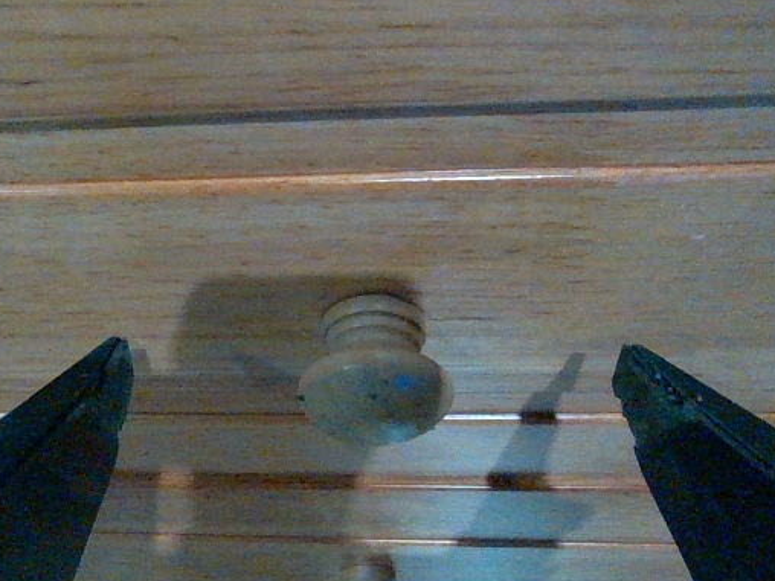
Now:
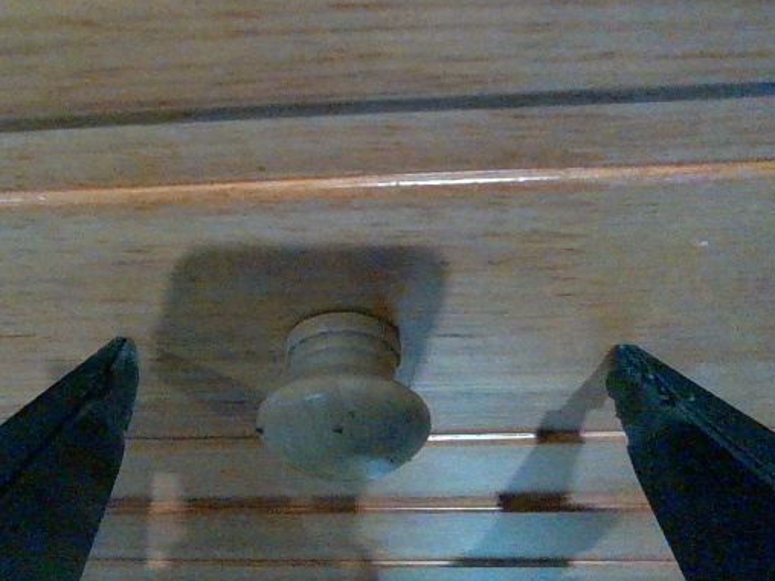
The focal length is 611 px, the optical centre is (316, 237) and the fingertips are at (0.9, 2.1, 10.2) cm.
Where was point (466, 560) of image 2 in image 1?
[464, 539]
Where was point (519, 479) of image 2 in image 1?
[504, 459]
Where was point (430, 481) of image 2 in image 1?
[429, 459]
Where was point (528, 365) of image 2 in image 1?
[539, 347]
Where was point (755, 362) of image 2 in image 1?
[747, 348]
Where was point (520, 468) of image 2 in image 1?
[506, 448]
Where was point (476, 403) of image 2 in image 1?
[490, 383]
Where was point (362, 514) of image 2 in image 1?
[367, 491]
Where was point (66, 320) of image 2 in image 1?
[111, 305]
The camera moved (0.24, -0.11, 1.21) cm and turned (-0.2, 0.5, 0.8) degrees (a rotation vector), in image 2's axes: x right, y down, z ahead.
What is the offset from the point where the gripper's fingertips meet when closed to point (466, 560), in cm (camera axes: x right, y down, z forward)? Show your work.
Same point in image 1: (464, 539)
Lens distortion: small
With the camera's turn undone = (464, 539) rotated by (0.2, -0.5, -0.8) degrees = (462, 534)
Parallax in y = 534 - 560 = -26 px
Pixels from centre = 534 - 237 = 297 px
Depth = (focal length * move down - pixels from centre * move ahead) / parallax = (611 * (-0.11) - 297 * 1.21) / (-26) = (-67.21 - 359.37) / (-26) = -426.58 / (-26) = 16.4 cm
Right of the camera = (x - centre x) * depth / focal length = (466 - 316) * 16.4 / 611 = 4.0 cm
Down from the camera = (y - centre y) * depth / focal length = (560 - 237) * 16.4 / 611 = 8.7 cm
Offset = (right, down, depth) - fingertips = (4.0, 8.7, 16.4) - (0.9, 2.1, 10.2) = (3.1, 6.6, 6.2) cm
Between the fingers? no
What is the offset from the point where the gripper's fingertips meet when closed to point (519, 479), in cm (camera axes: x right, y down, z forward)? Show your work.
Same point in image 1: (504, 459)
Lens distortion: small
With the camera's turn undone = (504, 459) rotated by (0.2, -0.5, -0.8) degrees = (501, 453)
Parallax in y = 453 - 479 = -26 px
Pixels from centre = 453 - 237 = 216 px
Depth = (focal length * move down - pixels from centre * move ahead) / parallax = (611 * (-0.11) - 216 * 1.21) / (-26) = (-67.21 - 261.36) / (-26) = -328.57 / (-26) = 12.6 cm
Right of the camera = (x - centre x) * depth / focal length = (519 - 316) * 12.6 / 611 = 4.2 cm
Down from the camera = (y - centre y) * depth / focal length = (479 - 237) * 12.6 / 611 = 5.0 cm
Offset = (right, down, depth) - fingertips = (4.2, 5.0, 12.6) - (0.9, 2.1, 10.2) = (3.3, 2.9, 2.4) cm
Between the fingers? no
